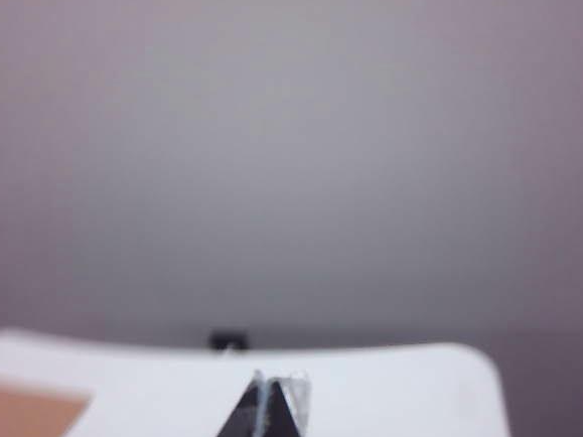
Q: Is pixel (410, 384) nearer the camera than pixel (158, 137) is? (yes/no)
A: Yes
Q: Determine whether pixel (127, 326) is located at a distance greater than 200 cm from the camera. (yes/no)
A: No
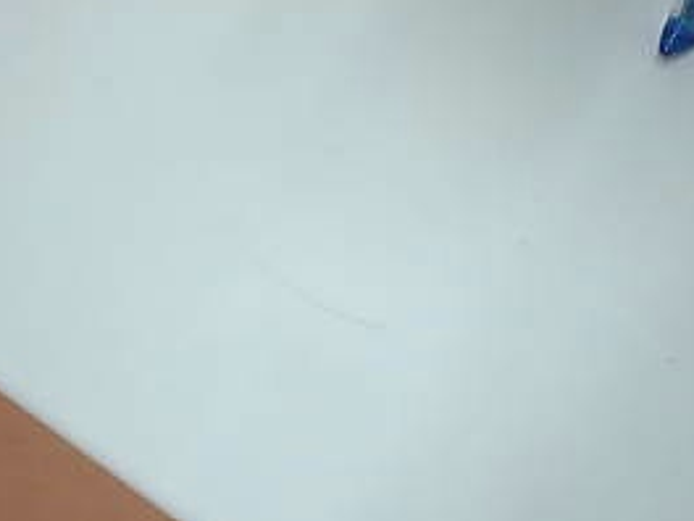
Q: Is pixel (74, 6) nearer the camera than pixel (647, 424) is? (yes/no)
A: No
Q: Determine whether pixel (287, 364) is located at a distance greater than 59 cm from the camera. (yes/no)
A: No
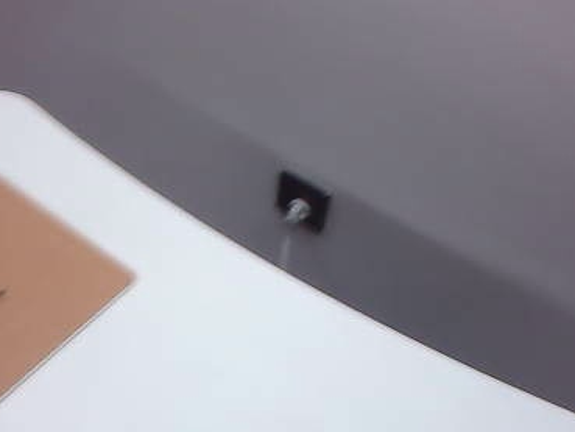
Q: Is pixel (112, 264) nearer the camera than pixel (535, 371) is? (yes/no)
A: Yes
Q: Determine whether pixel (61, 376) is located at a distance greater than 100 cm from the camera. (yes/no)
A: No
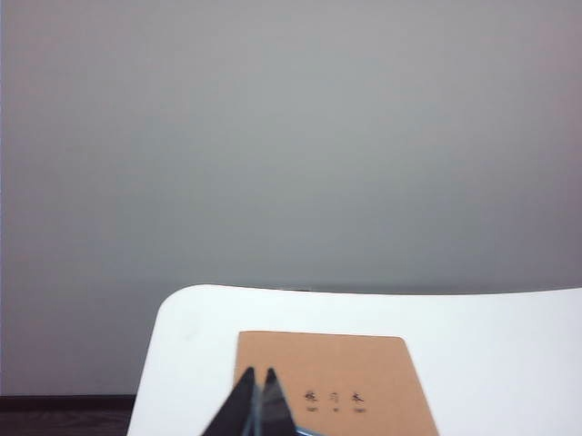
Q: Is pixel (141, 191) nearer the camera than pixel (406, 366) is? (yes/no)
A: No
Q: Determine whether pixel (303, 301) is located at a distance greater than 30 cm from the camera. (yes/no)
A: Yes
